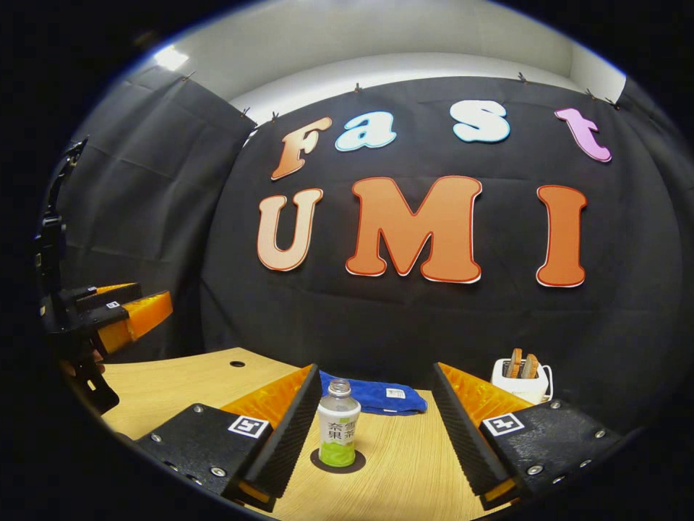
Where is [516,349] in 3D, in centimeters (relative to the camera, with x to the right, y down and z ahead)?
(37.1, 22.5, 37.7)

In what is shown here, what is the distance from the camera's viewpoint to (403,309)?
1.831 ft

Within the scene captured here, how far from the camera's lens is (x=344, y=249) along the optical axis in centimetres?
65.1

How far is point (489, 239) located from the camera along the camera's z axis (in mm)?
470

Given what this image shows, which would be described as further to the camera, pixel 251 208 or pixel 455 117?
pixel 251 208

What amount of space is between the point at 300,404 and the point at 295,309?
2.102 feet

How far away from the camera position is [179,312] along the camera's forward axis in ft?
2.67

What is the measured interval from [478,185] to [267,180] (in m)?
0.81

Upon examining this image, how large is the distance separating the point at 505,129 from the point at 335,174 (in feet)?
1.89

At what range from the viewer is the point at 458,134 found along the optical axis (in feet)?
1.75

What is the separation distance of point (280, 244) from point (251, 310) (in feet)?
1.01

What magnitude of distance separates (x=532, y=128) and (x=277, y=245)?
95.7 centimetres

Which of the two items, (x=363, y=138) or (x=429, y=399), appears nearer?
(x=429, y=399)

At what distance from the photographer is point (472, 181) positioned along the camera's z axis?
0.50 meters

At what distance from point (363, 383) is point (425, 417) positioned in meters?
0.21

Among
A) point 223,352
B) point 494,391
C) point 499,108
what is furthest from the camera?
point 223,352

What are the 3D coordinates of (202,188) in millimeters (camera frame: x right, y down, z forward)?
(-720, -399, 926)

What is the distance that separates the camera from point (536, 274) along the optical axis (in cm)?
40.6

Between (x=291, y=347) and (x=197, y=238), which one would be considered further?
(x=197, y=238)

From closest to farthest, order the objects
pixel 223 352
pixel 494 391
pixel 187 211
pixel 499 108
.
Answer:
pixel 494 391 → pixel 499 108 → pixel 223 352 → pixel 187 211

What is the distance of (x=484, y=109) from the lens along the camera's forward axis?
494 millimetres

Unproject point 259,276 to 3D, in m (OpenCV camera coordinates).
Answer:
(-0.325, 0.062, 0.809)

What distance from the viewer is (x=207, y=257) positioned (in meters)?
0.97
